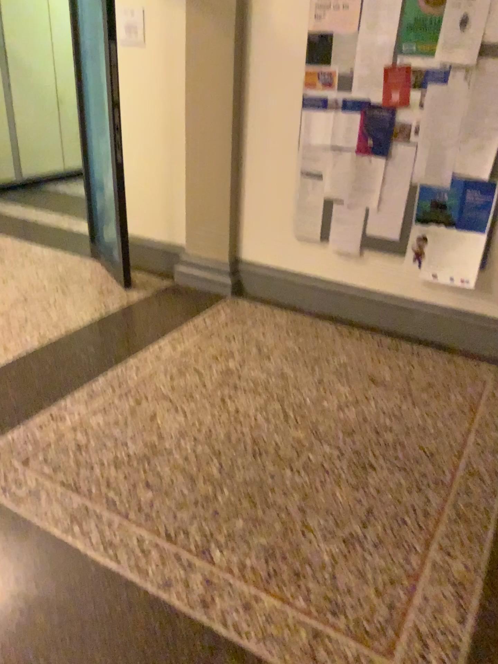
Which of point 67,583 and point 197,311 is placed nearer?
point 67,583

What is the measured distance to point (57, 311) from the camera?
3707 millimetres

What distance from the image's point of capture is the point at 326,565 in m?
1.89

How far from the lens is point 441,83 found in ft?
9.41

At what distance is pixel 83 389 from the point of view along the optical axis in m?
2.83

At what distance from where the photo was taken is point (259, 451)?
2445 millimetres

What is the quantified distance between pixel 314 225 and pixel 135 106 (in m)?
1.57

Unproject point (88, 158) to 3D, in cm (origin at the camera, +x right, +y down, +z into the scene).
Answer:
(-125, -130, 432)

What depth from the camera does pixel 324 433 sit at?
2.58 metres

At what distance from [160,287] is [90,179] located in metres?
1.10

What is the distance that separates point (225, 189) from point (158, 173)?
0.63 m

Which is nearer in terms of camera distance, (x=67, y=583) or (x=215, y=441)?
(x=67, y=583)

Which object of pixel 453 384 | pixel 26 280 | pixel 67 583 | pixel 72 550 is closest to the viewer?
pixel 67 583

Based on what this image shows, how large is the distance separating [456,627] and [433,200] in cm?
218

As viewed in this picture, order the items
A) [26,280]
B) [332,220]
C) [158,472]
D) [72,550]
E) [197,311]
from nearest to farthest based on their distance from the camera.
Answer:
[72,550] → [158,472] → [332,220] → [197,311] → [26,280]

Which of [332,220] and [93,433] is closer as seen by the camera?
[93,433]

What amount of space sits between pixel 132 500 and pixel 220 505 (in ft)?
1.12

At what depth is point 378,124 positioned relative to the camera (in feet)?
10.2

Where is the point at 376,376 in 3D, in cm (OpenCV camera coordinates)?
(71, 29, 308)

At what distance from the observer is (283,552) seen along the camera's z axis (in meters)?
1.93

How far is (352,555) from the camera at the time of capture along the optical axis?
193 centimetres

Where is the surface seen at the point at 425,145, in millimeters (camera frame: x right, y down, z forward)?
(966, -978, 3014)

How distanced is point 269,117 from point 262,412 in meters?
1.87
